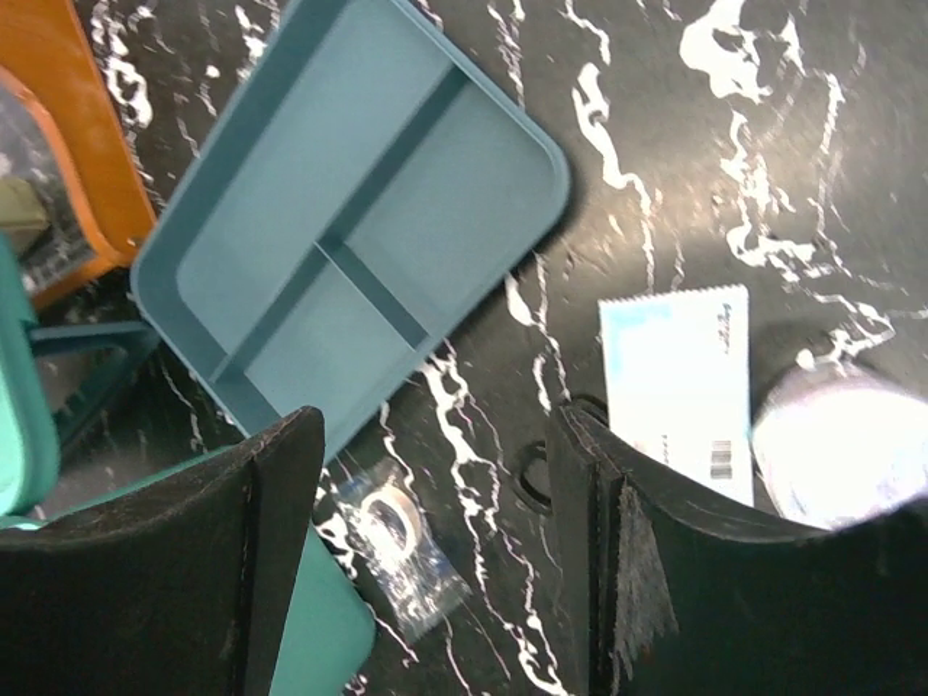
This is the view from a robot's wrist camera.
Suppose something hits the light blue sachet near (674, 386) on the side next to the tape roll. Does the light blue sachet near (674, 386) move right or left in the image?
right
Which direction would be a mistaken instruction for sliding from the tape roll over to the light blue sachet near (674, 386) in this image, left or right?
left
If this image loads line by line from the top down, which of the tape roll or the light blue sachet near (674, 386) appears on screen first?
the light blue sachet
